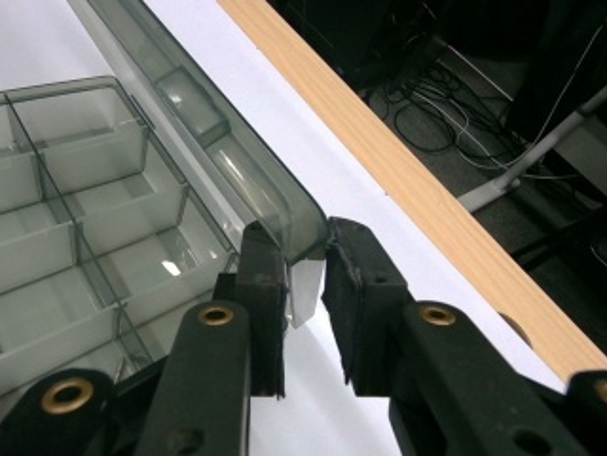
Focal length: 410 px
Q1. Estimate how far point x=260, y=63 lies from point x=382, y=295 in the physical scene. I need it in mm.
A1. I get 371 mm.

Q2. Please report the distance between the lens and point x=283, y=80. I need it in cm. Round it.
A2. Depth: 40 cm.

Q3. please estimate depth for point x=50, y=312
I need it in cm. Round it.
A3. About 20 cm from the camera.

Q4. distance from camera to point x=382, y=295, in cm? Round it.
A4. Approximately 7 cm.

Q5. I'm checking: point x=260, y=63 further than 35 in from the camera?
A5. No.

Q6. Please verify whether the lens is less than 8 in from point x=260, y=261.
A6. Yes.

